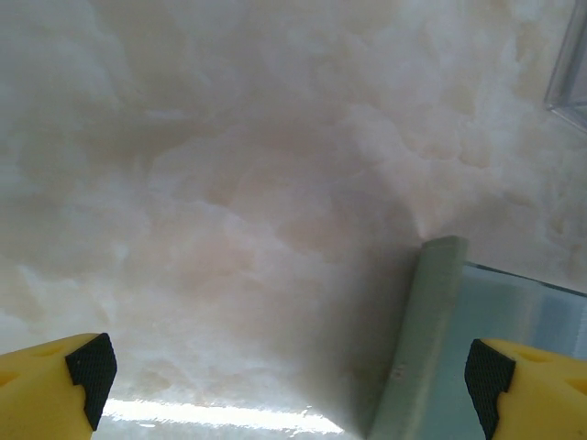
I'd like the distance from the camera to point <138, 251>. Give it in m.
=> 0.141
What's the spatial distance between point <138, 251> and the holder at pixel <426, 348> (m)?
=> 0.129
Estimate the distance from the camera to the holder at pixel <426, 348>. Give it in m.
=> 0.159
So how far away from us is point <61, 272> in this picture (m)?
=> 0.134
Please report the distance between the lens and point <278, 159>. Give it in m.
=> 0.155
